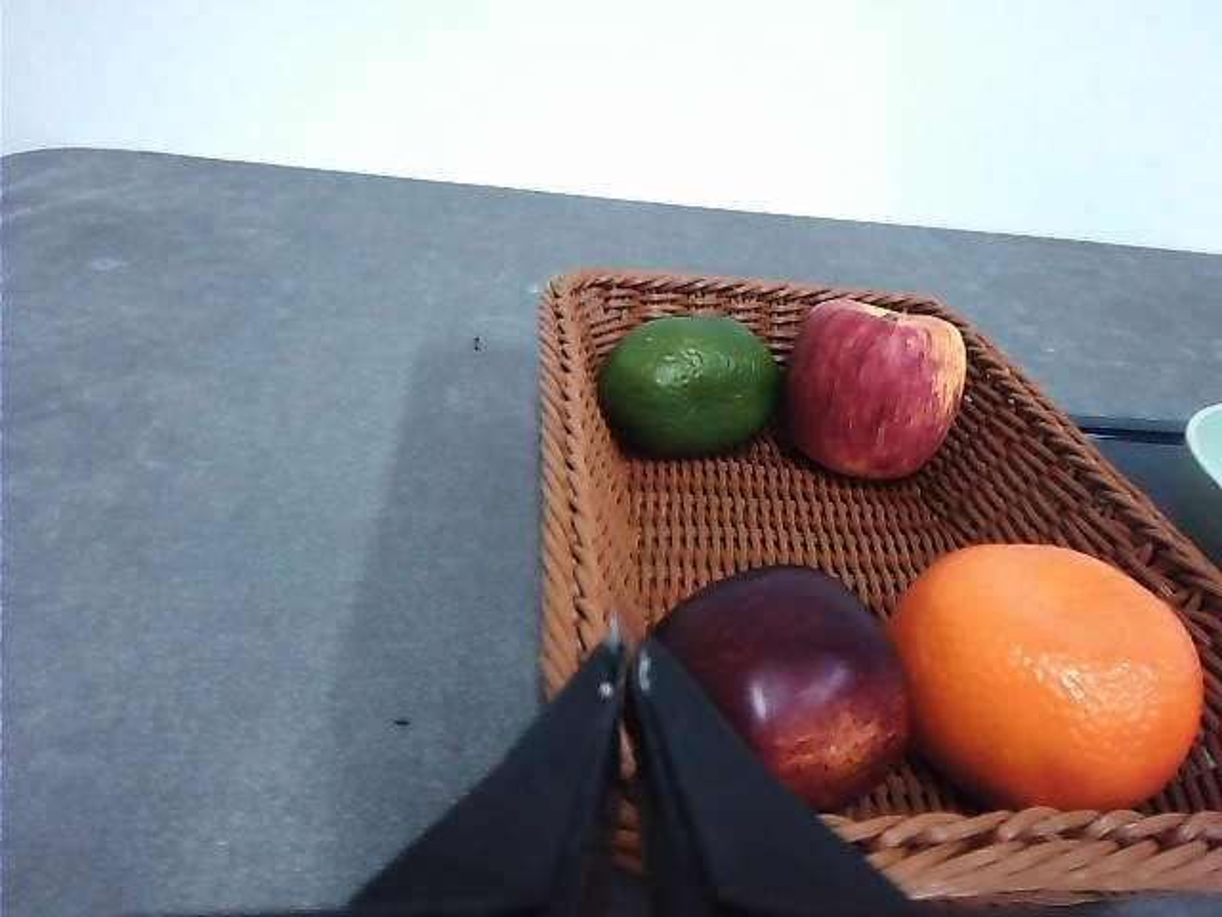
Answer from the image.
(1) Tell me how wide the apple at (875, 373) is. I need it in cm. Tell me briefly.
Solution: Looks like 6.7cm.
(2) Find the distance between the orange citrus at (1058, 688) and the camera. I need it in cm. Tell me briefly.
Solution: It's 20.7cm away.
